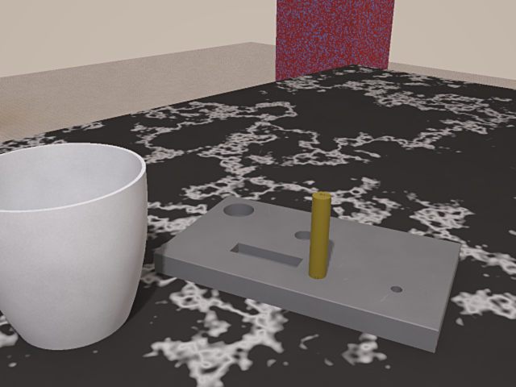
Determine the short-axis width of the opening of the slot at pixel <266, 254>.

1 cm.

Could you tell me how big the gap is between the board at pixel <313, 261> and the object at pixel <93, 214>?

2 cm.

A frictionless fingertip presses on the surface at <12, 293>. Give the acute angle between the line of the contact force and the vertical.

80 deg.

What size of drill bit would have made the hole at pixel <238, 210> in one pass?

2 cm.

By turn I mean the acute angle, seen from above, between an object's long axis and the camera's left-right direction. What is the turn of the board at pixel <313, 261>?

26 deg.

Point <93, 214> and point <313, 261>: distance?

12 cm.

